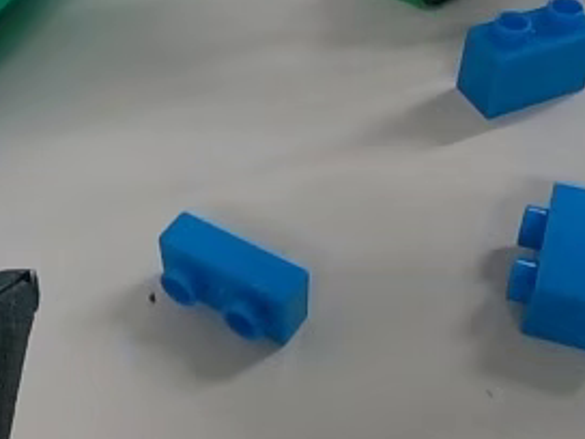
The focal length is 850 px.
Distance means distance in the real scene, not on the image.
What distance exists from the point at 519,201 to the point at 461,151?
2.1cm

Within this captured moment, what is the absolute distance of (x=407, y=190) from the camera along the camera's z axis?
210 mm

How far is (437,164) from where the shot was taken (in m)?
0.22

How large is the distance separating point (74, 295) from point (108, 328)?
0.01 metres

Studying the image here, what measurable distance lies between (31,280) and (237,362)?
0.278 feet

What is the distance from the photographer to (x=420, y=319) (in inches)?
7.27

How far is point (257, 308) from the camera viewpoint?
6.99 inches

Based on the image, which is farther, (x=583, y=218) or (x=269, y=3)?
(x=269, y=3)

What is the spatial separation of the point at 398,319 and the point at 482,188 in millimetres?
46

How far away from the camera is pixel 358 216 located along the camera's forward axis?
20.5 centimetres

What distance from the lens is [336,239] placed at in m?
0.20

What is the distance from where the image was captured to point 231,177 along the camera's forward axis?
0.699 ft

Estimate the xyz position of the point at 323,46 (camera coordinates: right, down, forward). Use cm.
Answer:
(0.9, -5.0, 24.7)

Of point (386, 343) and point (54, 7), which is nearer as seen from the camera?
point (386, 343)

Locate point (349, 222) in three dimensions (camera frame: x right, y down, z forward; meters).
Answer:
(0.013, 0.001, 0.203)

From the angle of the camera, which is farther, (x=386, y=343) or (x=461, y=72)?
(x=461, y=72)

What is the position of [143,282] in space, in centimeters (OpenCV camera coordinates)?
(-3.4, 1.5, 19.2)

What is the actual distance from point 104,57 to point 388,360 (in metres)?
0.13

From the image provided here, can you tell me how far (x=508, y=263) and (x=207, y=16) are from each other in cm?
12.1

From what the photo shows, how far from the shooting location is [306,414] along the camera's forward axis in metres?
0.17

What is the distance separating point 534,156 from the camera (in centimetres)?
21.8
